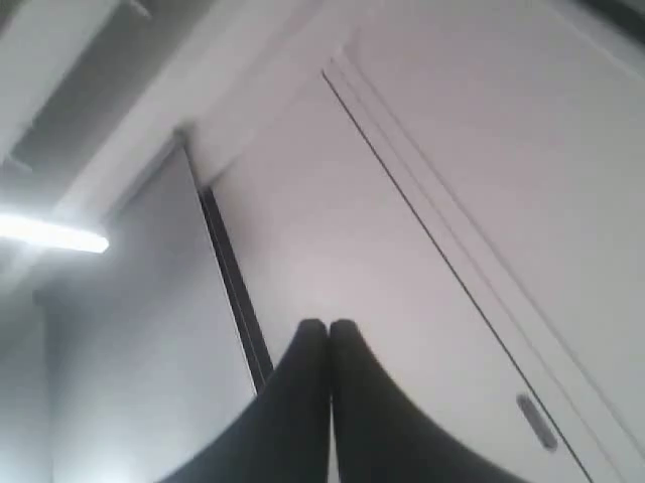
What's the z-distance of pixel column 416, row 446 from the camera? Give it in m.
The range from the camera to pixel column 416, row 446 is 0.066m.
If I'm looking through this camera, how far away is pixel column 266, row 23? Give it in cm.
Measured from the camera, pixel column 266, row 23 is 117.6cm away.
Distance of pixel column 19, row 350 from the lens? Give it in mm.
The depth of pixel column 19, row 350 is 1574mm.
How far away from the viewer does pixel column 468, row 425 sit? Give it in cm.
The depth of pixel column 468, row 425 is 73.4cm.
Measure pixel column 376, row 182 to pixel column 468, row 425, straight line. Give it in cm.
Taking depth into account, pixel column 376, row 182 and pixel column 468, row 425 are 47.4cm apart.
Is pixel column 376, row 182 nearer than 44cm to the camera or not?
nope
